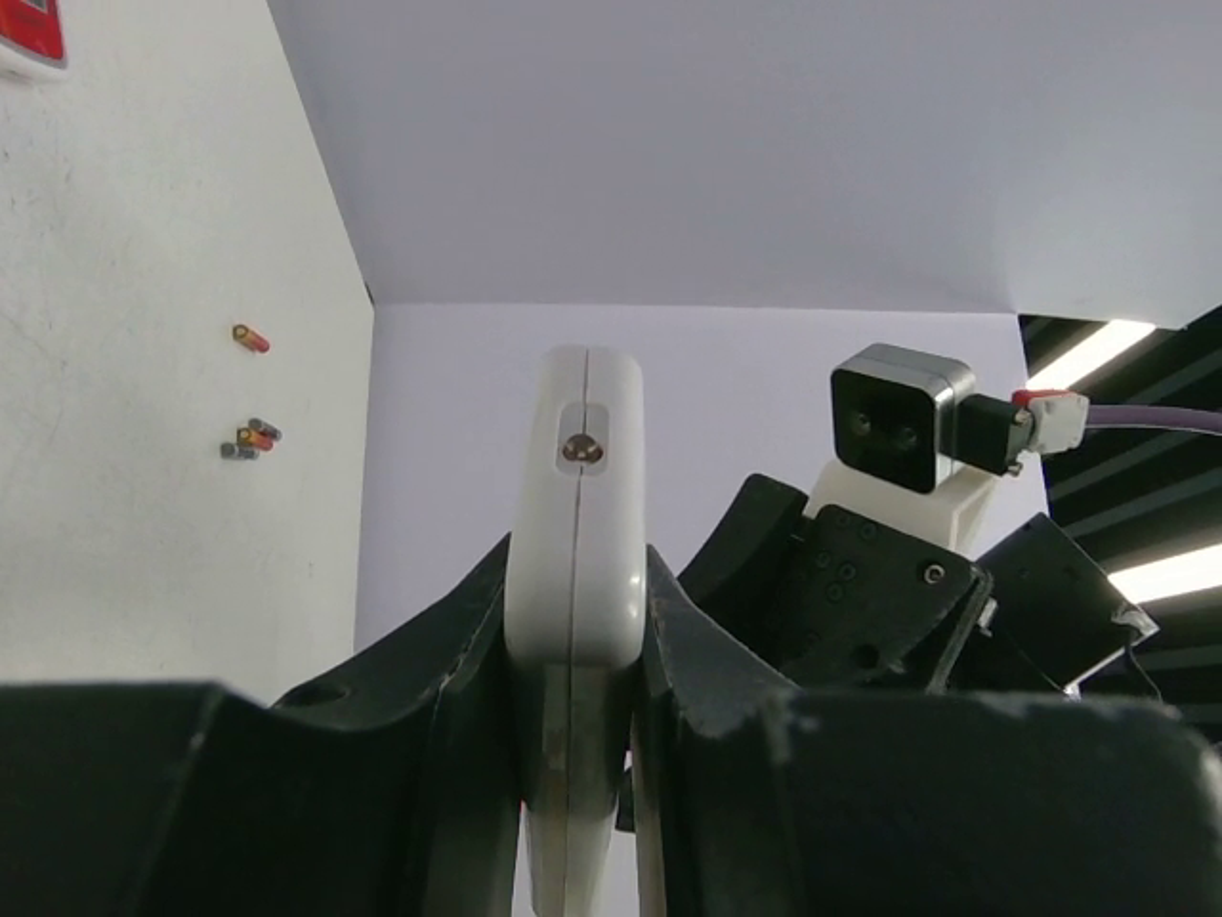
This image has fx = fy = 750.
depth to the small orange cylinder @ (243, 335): 50.1 centimetres
